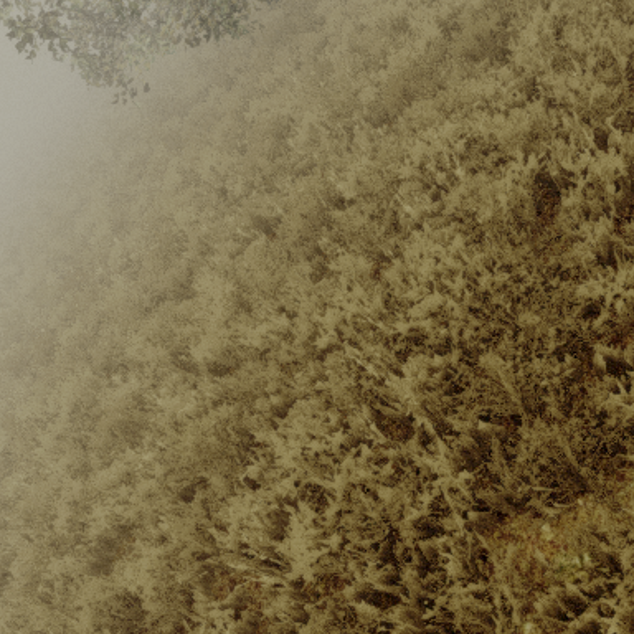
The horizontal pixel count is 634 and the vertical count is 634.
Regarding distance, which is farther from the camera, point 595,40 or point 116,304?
point 116,304

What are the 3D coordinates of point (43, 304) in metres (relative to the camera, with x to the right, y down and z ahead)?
(-6.11, -0.25, 12.12)

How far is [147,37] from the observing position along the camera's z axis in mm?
12675

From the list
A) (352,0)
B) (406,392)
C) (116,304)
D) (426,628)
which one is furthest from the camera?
(352,0)

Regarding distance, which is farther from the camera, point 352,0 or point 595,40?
point 352,0

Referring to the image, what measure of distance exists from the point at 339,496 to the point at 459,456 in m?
0.84

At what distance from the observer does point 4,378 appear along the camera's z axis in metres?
10.5

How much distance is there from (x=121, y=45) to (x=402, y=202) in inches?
432

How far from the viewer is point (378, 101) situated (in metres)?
7.26

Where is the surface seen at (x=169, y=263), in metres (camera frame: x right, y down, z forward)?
(-2.18, -0.78, 7.99)

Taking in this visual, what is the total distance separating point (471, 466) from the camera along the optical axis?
3.48 metres

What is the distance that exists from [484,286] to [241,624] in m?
2.96

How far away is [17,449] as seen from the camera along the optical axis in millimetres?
7155

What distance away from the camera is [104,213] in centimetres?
1183

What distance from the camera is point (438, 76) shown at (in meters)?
6.38

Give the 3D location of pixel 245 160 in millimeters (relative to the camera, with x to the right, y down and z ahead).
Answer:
(-1040, -2271, 7913)

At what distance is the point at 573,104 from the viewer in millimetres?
4284

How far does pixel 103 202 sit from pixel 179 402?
894 cm

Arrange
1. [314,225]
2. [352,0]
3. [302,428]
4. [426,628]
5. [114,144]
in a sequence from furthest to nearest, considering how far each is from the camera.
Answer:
[114,144]
[352,0]
[314,225]
[302,428]
[426,628]

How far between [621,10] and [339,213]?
3.30 meters

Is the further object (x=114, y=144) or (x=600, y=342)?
(x=114, y=144)

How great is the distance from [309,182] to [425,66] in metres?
1.98
